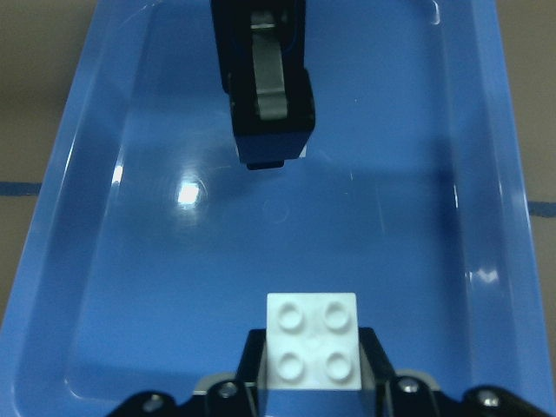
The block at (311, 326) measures 3.2 centimetres across.
